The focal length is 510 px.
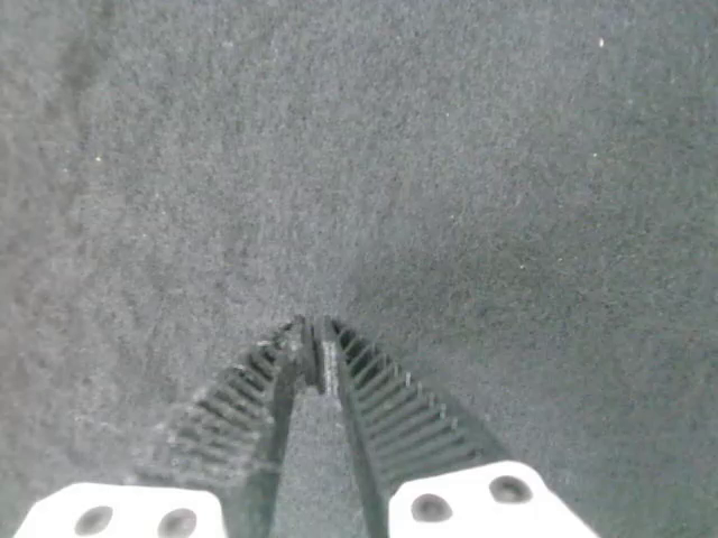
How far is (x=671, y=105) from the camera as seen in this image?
5.29 inches

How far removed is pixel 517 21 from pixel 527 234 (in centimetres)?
5.4

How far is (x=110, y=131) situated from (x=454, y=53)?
0.090 metres

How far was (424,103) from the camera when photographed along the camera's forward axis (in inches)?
5.19

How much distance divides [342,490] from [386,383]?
6.3cm

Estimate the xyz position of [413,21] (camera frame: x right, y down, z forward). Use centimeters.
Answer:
(1.5, -6.0, 12.9)

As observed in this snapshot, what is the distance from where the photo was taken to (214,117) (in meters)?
0.131

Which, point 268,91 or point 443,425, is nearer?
point 443,425

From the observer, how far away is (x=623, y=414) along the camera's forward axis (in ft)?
0.485

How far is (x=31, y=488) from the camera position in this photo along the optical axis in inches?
5.71

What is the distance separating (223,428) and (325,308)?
0.054 meters

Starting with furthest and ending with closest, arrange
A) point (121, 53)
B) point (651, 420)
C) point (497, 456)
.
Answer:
point (651, 420), point (121, 53), point (497, 456)

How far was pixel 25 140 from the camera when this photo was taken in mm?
130

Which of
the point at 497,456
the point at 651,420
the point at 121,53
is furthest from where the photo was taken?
the point at 651,420

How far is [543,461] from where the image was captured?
150 millimetres

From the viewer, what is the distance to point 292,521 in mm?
149

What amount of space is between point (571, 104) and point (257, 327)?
102mm

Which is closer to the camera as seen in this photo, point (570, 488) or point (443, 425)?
point (443, 425)

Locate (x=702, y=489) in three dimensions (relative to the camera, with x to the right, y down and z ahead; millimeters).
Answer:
(106, 69, 153)

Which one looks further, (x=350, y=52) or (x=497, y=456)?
(x=350, y=52)

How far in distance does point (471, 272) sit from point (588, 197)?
37 millimetres

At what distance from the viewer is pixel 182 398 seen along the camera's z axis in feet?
0.468

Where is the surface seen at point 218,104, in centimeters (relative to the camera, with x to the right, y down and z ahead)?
(-3.4, -4.0, 13.0)
